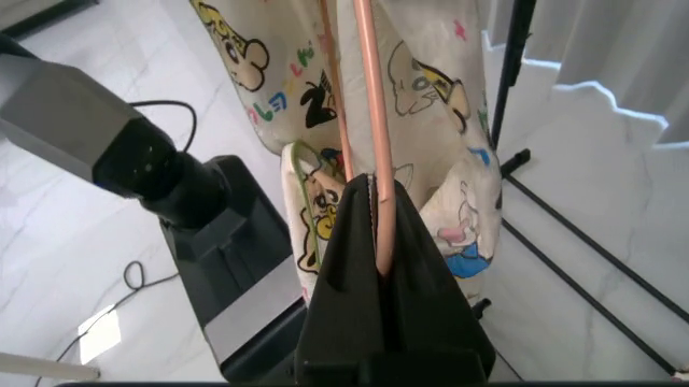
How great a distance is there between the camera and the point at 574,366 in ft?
3.002

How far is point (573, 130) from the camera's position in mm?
1289

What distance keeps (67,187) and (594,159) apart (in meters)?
2.382

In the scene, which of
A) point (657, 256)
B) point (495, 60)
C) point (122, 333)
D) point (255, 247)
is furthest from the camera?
point (495, 60)

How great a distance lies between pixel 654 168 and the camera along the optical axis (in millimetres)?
1140

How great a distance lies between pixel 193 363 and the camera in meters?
1.113

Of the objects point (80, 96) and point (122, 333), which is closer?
point (80, 96)

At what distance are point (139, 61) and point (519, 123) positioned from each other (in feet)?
7.370

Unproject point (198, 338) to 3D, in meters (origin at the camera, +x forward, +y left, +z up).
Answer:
(1.158, 0.484, -0.487)

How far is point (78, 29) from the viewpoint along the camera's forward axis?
8.790 ft

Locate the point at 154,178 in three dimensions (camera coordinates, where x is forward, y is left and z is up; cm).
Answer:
(37.6, 20.5, 1.6)

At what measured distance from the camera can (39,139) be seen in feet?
0.939

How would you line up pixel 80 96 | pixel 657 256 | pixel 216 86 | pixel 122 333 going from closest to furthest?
pixel 80 96
pixel 657 256
pixel 122 333
pixel 216 86

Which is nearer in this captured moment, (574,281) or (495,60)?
(574,281)

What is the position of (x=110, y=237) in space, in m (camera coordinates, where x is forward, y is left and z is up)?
(1.497, 1.013, -0.189)

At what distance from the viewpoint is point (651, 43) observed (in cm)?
107.8

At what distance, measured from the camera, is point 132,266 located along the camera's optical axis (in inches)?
54.44

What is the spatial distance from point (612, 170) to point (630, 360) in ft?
2.020

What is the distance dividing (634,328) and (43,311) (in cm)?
206.8

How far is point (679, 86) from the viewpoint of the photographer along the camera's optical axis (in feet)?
3.570

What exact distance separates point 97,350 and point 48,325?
0.994ft

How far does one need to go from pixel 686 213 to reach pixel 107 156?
146.8cm
